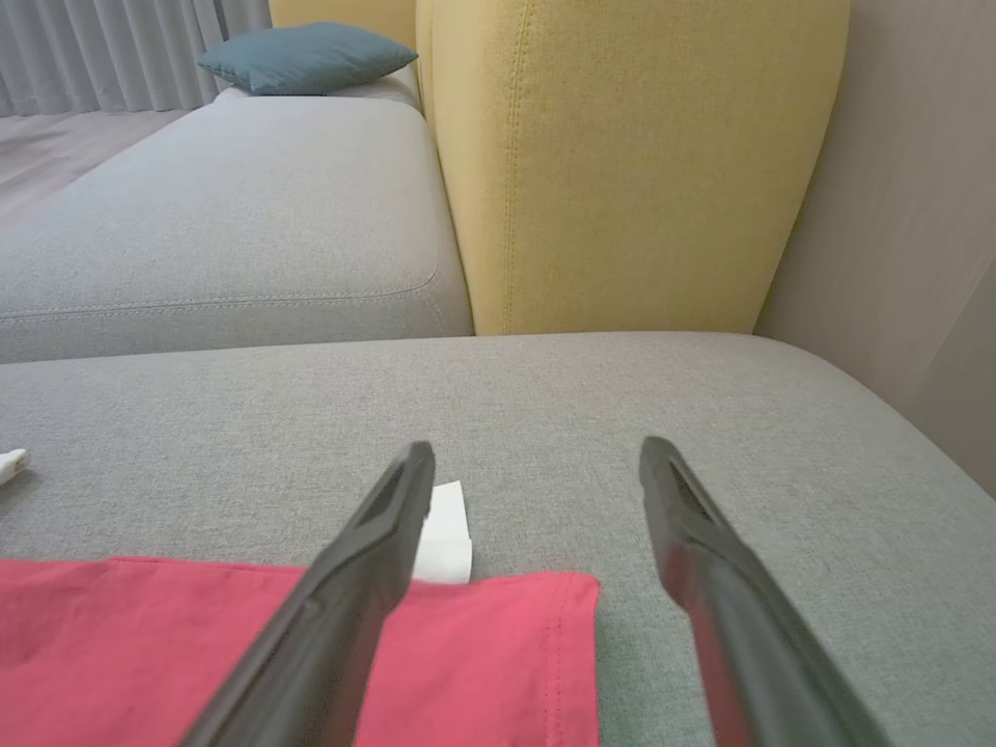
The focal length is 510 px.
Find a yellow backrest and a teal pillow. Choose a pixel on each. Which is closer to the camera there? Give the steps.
Yellow backrest: at (631, 157), depth: about 40.8 cm
Teal pillow: at (304, 56), depth: about 129.7 cm
Comparison: 40.8 < 129.7
Answer: yellow backrest
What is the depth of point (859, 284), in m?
0.444
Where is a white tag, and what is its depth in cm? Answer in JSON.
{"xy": [444, 546], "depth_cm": 22.1}
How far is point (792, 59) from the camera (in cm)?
38.4
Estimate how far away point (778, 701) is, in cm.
6.0
